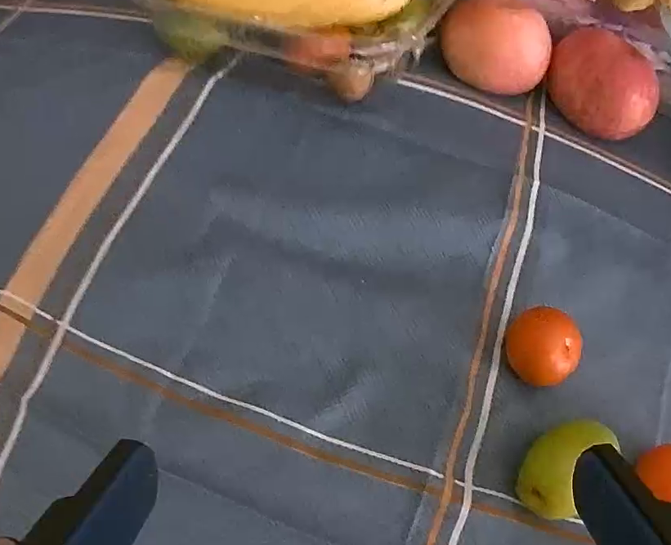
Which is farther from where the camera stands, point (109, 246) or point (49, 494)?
point (109, 246)

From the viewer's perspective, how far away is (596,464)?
8.9 centimetres

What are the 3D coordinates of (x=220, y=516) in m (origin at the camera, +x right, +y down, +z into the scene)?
(-0.049, 0.101, 0.188)

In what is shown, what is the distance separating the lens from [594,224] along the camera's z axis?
0.27m

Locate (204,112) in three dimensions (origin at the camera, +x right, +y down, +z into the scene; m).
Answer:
(-0.078, -0.096, 0.284)

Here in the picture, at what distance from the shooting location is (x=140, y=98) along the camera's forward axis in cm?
28.8

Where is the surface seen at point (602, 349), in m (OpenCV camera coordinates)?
(0.138, 0.039, 0.233)

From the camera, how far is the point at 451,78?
311mm

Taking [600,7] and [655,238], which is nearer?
[655,238]

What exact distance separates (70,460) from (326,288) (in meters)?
0.14

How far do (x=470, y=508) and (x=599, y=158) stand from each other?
0.763 ft

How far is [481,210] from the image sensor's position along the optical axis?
10.34 inches

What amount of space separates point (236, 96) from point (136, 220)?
0.10m

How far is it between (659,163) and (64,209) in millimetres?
387

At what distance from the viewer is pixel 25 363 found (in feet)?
0.69

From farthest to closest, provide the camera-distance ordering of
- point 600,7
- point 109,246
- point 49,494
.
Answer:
point 600,7
point 109,246
point 49,494

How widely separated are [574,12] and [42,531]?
0.40 metres

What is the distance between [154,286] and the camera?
23.3 centimetres

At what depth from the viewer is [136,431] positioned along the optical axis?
201mm

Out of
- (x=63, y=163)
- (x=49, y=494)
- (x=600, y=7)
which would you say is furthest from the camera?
(x=600, y=7)

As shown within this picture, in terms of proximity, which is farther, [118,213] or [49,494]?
[118,213]

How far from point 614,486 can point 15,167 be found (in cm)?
32.7

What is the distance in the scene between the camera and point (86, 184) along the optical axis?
257 millimetres
